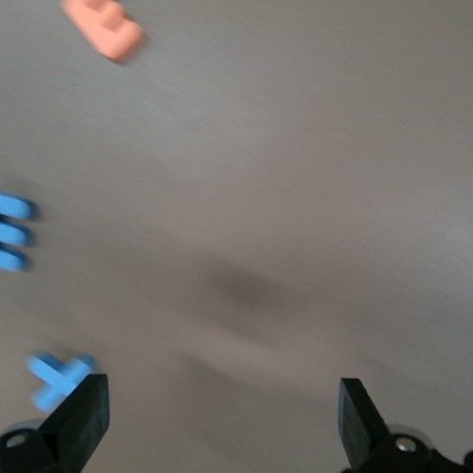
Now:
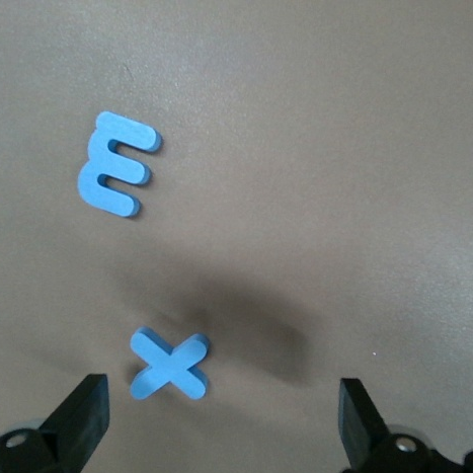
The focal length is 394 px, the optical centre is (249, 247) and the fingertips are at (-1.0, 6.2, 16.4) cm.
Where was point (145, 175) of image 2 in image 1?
[27, 237]
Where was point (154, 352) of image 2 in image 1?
[51, 374]
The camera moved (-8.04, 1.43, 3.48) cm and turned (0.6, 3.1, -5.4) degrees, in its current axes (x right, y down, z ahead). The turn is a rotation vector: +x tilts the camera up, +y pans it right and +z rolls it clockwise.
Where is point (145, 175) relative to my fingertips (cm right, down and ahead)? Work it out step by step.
In image 1: (27, 237)
Lens distortion: small
Without the rotation = (27, 237) rotated by (-0.6, -3.1, 5.4) degrees = (0, 218)
Shift in x = 0 - 145 = -145 px
Pixels from centre = 0 - 249 = -249 px
Depth = (focal length · move right - pixels from centre · move ahead) / shift = (394 · (-8.04) - (-249) · 3.48) / (-145) = (-3167.76 - (-866.52)) / (-145) = -2301.24 / (-145) = 15.9 cm
Right of the camera = (x - centre x) · depth / focal length = (145 - 249) · 15.9 / 394 = -4.2 cm
Down from the camera = (y - centre y) · depth / focal length = (175 - 247) · 15.9 / 394 = -2.9 cm
From the fingertips = (right, down, depth) - fingertips = (-4.2, -2.9, 15.9) - (-1.0, 6.2, 16.4) = (-3.2, -9.1, -0.5) cm
Would closing now pinch that exact spot? no
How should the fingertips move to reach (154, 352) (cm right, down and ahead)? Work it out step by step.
In image 1: (51, 374)
Lens distortion: small
Without the rotation = (51, 374) rotated by (-0.6, -3.1, 5.4) degrees = (11, 362)
Shift in x = 11 - 154 = -143 px
Pixels from centre = 11 - 249 = -238 px
Depth = (focal length · move right - pixels from centre · move ahead) / shift = (394 · (-8.04) - (-238) · 3.48) / (-143) = (-3167.76 - (-828.24)) / (-143) = -2339.52 / (-143) = 16.4 cm
Right of the camera = (x - centre x) · depth / focal length = (154 - 249) · 16.4 / 394 = -4.0 cm
Down from the camera = (y - centre y) · depth / focal length = (352 - 247) · 16.4 / 394 = 4.4 cm
From the fingertips = (right, down, depth) - fingertips = (-4.0, 4.4, 16.4) - (-1.0, 6.2, 16.4) = (-3.0, -1.8, 0.0) cm
Would closing now pinch that exact spot? no
